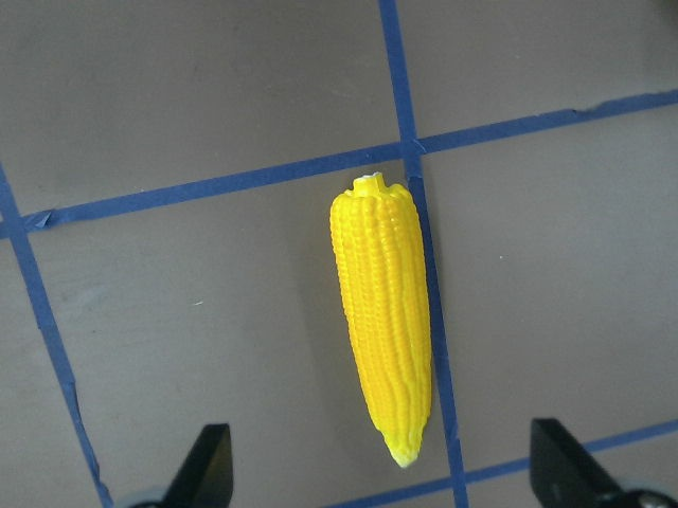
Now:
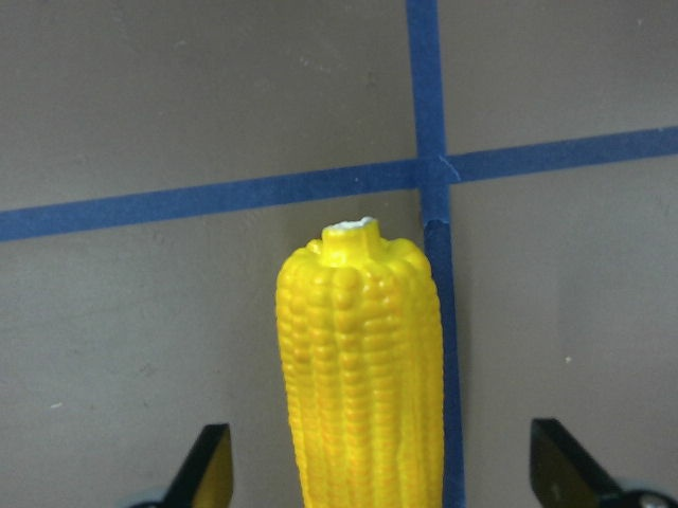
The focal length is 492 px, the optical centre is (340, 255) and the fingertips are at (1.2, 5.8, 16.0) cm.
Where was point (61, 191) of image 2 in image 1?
[204, 173]
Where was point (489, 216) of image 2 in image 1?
[444, 172]
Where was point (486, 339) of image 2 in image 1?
[449, 245]
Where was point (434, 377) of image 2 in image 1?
[419, 255]
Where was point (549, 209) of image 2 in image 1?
[478, 165]
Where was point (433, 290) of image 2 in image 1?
[414, 209]
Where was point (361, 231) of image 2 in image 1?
[374, 178]
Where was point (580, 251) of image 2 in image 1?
[499, 189]
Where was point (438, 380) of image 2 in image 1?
[421, 258]
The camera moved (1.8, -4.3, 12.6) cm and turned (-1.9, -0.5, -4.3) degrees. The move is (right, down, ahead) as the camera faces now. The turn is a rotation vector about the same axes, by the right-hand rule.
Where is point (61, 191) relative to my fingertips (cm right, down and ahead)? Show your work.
Match in image 1: (204, 173)
Lens distortion: small
Without the rotation = (204, 173) rotated by (1.9, 0.5, 4.3) degrees = (215, 146)
Shift in x = 215 − 61 = 154 px
Pixels from centre = 215 − 340 = -125 px
Depth = (focal length × move right − pixels from centre × move ahead) ÷ shift = (492 × 1.8 − (-125) × 12.6) ÷ 154 = (885.6 − (-1575)) ÷ 154 = 2460.6 ÷ 154 = 16.0 cm
Right of the camera = (x − centre x) × depth ÷ focal length = (61 − 340) × 16.0 ÷ 492 = -9.1 cm
Down from the camera = (y − centre y) × depth ÷ focal length = (191 − 255) × 16.0 ÷ 492 = -2.1 cm
Offset = (right, down, depth) − fingertips = (-9.1, -2.1, 16.0) − (1.2, 5.8, 16.0) = (-10.3, -7.9, 0.0) cm
Between the fingers? no
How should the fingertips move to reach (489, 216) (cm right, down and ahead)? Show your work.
Match in image 1: (444, 172)
Lens distortion: small
Without the rotation = (444, 172) rotated by (1.9, 0.5, 4.3) degrees = (456, 163)
Shift in y = 163 − 216 = -53 px
Pixels from centre = 163 − 255 = -92 px
Depth = (focal length × move down − pixels from centre × move ahead) ÷ shift = (492 × (-4.3) − (-92) × 12.6) ÷ (-53) = (-2115.6 − (-1159.2)) ÷ (-53) = -956.4 ÷ (-53) = 18.0 cm
Right of the camera = (x − centre x) × depth ÷ focal length = (489 − 340) × 18.0 ÷ 492 = 5.5 cm
Down from the camera = (y − centre y) × depth ÷ focal length = (216 − 255) × 18.0 ÷ 492 = -1.4 cm
Offset = (right, down, depth) − fingertips = (5.5, -1.4, 18.0) − (1.2, 5.8, 16.0) = (4.3, -7.2, 2.0) cm
Between the fingers? no
